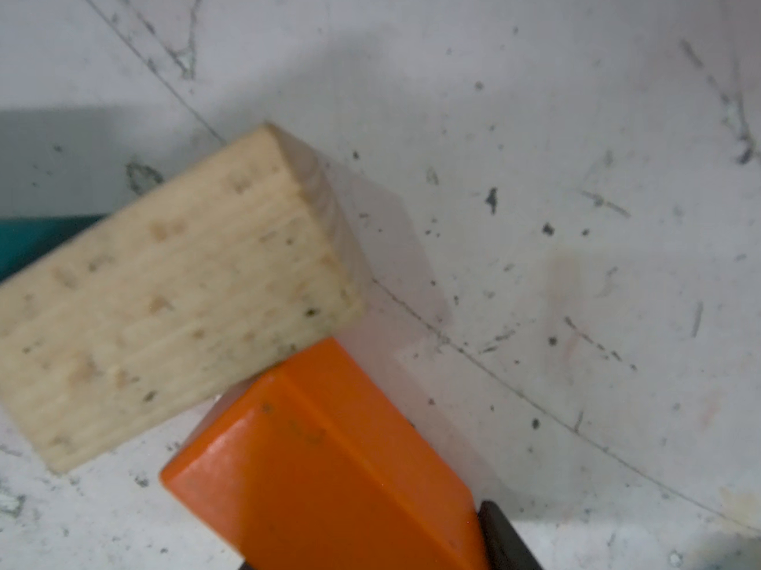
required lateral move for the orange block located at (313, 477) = left
